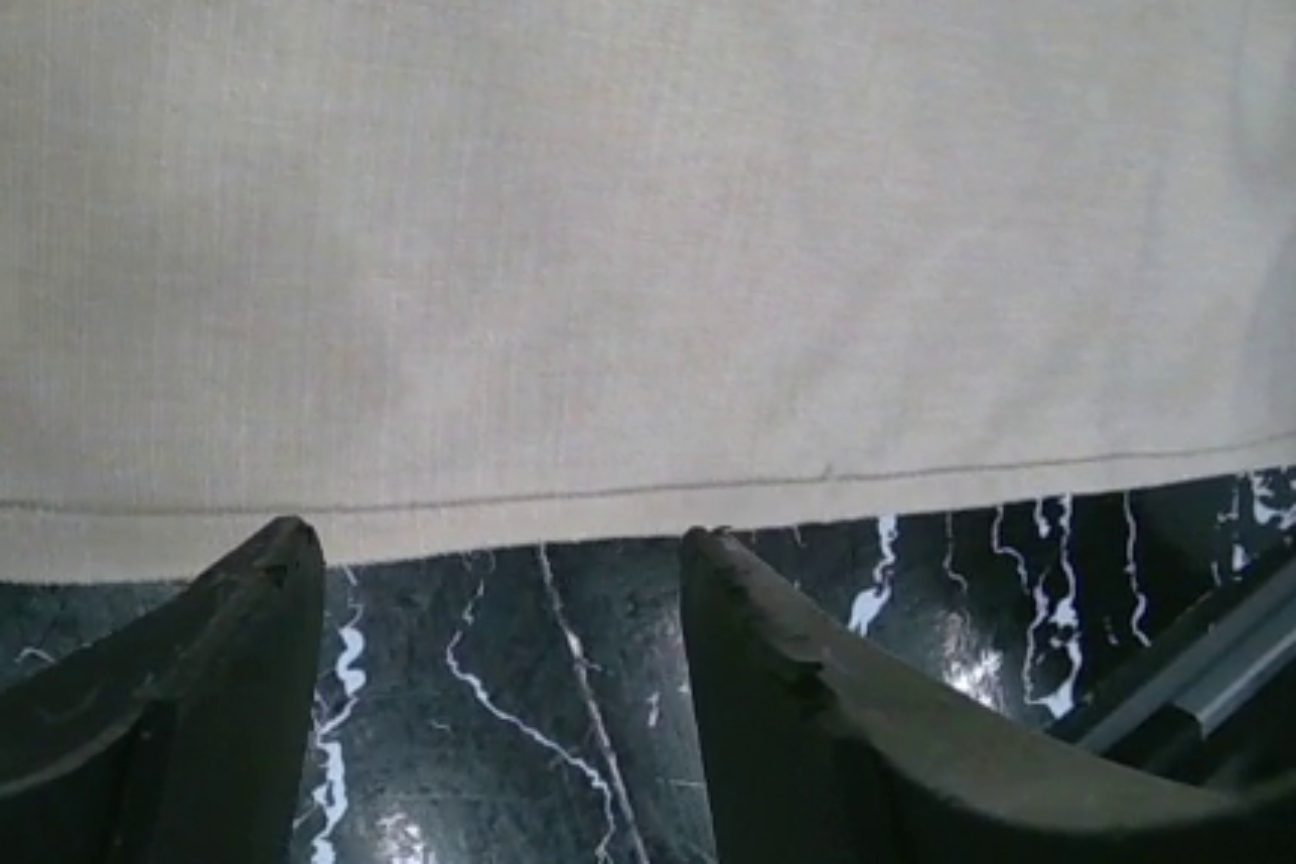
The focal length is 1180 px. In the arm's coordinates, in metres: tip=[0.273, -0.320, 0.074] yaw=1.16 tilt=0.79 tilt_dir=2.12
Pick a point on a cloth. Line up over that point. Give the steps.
Cloth: pixel (469, 107)
Going straight down, the gripper lands at: (325, 434)
Gap right in the image ≈ 0.028 m
Gap up in the image ≈ 0.055 m
Image right, in the arm's axes = (cos(yaw), sin(yaw)) = (cos(1.16), sin(1.16)) = (0.399, 0.917)
Image up, in the arm's axes = (-sin(yaw), cos(yaw)) = (-0.917, 0.399)
Move = gap right × image right + gap up × image up = 0.028 × (0.399, 0.917) + 0.055 × (-0.917, 0.399) = (-0.039, 0.048) m
New position = tip + move = (0.273, -0.320) + (-0.039, 0.048) = (0.234, -0.272) m
Distance to move = √((-0.039)² + 0.048²) = 0.062 m
Lined up to begin with (within 0.02 m)? 0.062 ≥ 0.02, so no
